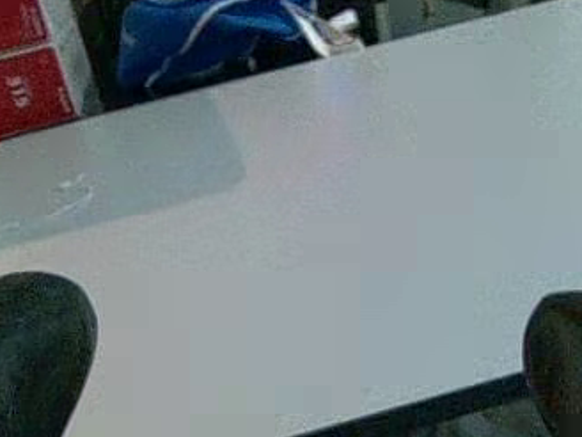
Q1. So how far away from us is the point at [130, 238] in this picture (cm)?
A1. 52.8 centimetres

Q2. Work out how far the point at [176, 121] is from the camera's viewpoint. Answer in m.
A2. 0.806 metres

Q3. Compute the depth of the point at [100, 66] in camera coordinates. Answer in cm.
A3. 103.5 centimetres

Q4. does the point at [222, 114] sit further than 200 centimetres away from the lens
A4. No

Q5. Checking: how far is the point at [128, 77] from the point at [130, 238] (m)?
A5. 0.484 metres

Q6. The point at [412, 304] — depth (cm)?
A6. 38.0 centimetres

